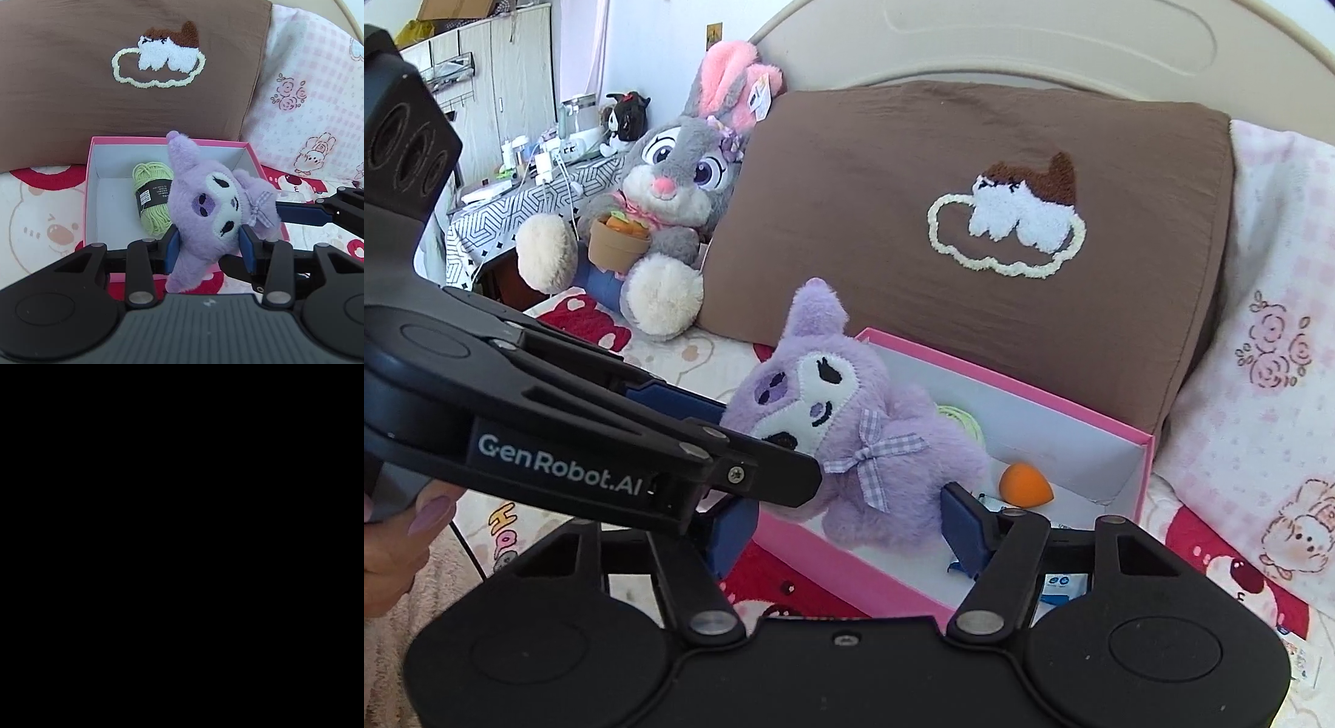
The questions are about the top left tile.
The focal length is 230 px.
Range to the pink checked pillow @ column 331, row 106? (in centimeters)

43.4

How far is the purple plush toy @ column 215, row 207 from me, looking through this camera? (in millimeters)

149

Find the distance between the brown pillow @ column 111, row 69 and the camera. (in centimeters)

34.7

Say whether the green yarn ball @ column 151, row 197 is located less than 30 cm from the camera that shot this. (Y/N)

N.

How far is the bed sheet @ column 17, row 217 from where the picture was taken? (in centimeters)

35.3

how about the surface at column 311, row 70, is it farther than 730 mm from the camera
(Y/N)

N.

